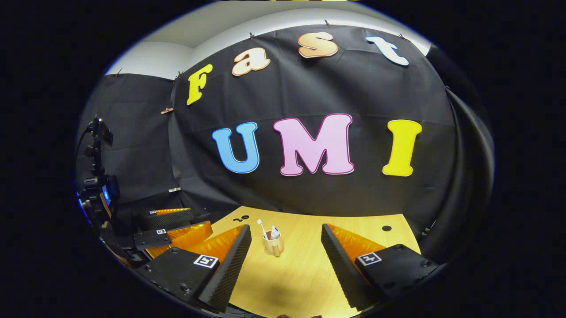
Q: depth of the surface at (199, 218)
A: It's about 93.1cm away.
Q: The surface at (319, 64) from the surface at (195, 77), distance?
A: ~80.0cm
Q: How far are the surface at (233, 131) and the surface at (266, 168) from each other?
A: Roughly 28.5cm.
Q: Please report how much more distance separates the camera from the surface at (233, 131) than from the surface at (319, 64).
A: Close to 24.0cm.
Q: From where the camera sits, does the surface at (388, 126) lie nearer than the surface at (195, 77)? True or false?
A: true
